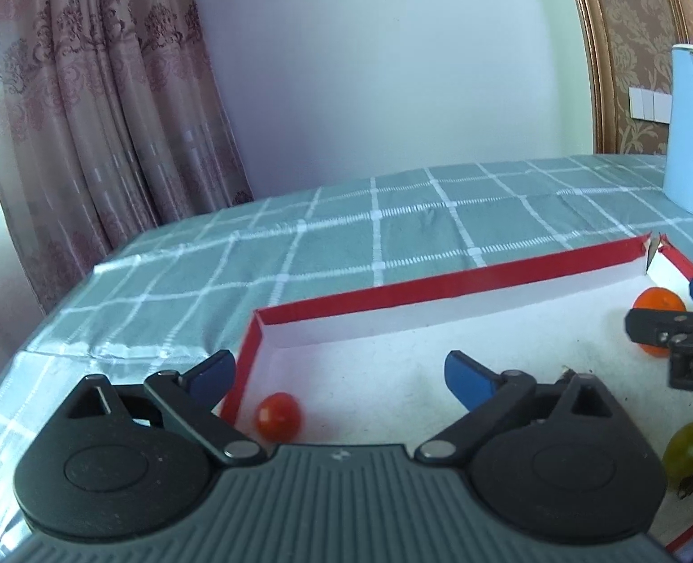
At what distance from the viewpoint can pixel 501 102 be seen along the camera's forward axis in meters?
0.814

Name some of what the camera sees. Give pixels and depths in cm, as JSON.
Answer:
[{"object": "cherry tomato", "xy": [278, 416], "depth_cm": 15.3}]

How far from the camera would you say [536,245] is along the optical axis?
275 mm

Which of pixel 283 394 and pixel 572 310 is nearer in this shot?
pixel 283 394

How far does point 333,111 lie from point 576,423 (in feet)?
3.629

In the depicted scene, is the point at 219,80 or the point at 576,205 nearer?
the point at 576,205

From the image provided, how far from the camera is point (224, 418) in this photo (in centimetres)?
15.1

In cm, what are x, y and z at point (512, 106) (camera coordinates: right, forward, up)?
(49.7, 80.7, 51.5)

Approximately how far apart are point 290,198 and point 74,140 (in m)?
0.621

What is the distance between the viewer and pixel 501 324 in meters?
0.202

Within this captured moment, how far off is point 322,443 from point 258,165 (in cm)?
119.4

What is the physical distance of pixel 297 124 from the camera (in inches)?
41.32

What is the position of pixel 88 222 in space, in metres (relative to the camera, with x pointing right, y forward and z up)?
(-0.656, 0.656, 0.145)

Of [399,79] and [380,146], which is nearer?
[399,79]

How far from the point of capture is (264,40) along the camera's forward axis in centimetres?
89.0

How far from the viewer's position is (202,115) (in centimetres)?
101.4

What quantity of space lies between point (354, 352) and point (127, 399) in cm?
15.1

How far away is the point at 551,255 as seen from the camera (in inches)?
7.76
